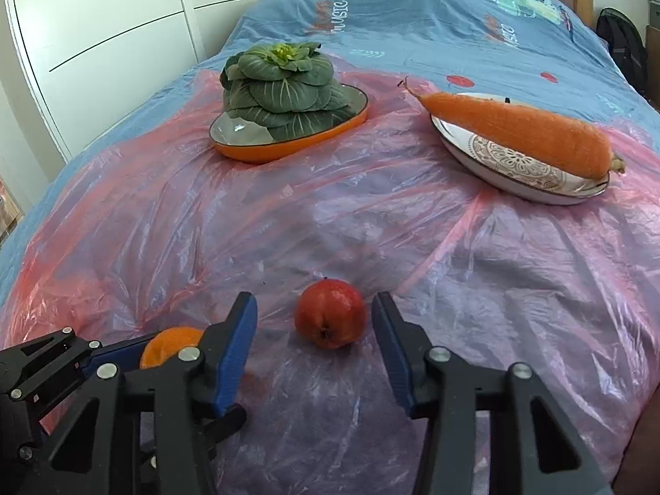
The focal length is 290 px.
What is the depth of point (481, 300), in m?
0.122
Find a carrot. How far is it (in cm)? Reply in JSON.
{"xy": [516, 132], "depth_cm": 18.7}
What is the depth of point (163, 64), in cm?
90.4
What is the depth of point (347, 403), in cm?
10.5
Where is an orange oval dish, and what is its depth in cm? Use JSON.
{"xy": [247, 151], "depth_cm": 24.3}
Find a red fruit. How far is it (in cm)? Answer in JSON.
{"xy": [330, 320], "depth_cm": 11.9}
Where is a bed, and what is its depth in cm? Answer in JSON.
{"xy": [417, 23], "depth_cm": 63.2}
